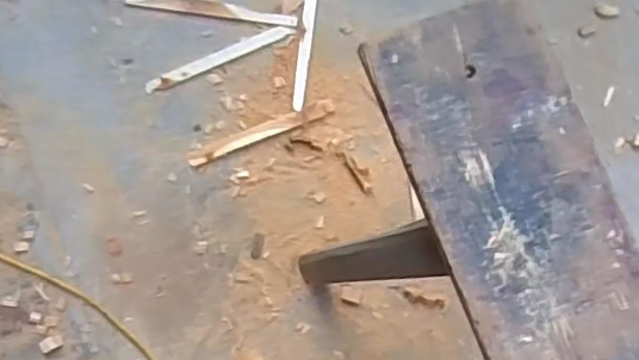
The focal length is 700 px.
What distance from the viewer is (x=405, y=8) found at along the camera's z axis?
1204 mm

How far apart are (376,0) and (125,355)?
709 mm

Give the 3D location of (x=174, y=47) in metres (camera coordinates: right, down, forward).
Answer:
(-0.234, -0.215, 1.125)

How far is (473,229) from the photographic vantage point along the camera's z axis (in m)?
0.56

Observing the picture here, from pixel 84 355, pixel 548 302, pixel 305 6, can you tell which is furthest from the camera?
pixel 305 6

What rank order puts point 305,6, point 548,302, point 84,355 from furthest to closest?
point 305,6, point 84,355, point 548,302

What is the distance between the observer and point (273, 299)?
1.07 m

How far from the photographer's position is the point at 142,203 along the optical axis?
1.07 meters

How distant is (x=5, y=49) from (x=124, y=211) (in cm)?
32.4

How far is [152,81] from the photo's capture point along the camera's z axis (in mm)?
1105

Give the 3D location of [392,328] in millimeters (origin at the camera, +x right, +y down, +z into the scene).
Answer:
(114, 233, 1096)

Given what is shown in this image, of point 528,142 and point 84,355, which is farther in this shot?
point 84,355

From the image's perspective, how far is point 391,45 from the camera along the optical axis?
57.3 centimetres

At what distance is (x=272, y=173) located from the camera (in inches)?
43.46

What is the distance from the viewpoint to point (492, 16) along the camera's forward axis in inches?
23.04

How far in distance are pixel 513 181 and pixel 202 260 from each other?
0.62 m

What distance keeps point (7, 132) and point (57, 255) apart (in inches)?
8.15

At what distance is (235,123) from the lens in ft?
3.66

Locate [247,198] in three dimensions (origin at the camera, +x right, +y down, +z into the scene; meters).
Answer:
(-0.114, 0.029, 1.095)

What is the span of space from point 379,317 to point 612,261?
561mm

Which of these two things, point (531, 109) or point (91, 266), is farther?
point (91, 266)

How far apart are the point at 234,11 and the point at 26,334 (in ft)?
1.97
